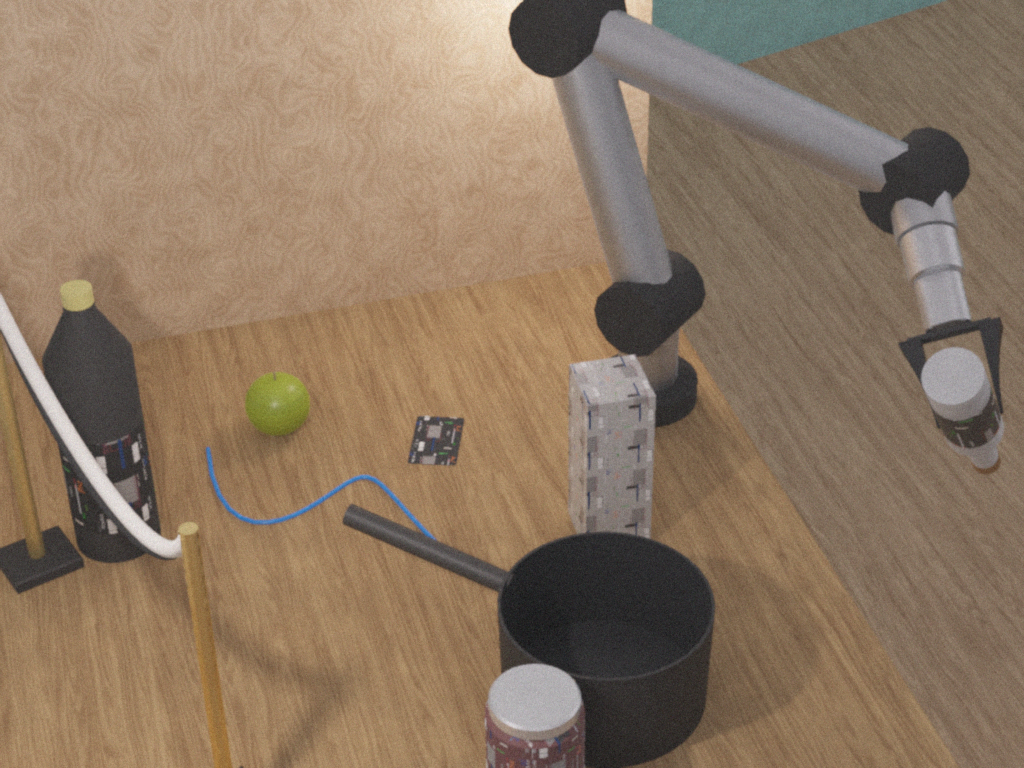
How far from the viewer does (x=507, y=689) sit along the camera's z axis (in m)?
1.663

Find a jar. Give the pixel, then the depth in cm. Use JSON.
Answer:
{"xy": [534, 719], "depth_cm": 163.4}

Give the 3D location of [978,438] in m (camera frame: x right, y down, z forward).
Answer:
(0.465, 0.054, 1.938)

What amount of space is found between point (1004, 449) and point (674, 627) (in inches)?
73.40

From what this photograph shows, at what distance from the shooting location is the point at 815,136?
2.041 meters

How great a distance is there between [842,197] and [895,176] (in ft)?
7.551

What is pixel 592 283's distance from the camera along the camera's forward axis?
7.942ft

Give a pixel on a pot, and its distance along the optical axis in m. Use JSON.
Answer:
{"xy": [596, 629], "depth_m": 1.915}

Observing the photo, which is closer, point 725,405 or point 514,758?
point 514,758

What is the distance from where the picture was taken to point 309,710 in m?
1.837

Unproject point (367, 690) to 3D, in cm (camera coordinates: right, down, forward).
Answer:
(-13.8, 29.3, 185.7)

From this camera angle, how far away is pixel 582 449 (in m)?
1.947

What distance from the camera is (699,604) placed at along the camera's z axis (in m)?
1.830

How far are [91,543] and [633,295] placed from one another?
0.626m

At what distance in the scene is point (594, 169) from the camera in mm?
2051

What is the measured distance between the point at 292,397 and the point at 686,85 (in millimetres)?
548

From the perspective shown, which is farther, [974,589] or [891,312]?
[891,312]

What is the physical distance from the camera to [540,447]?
84.88 inches

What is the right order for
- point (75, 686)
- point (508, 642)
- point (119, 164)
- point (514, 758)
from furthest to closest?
point (119, 164) > point (75, 686) > point (508, 642) > point (514, 758)
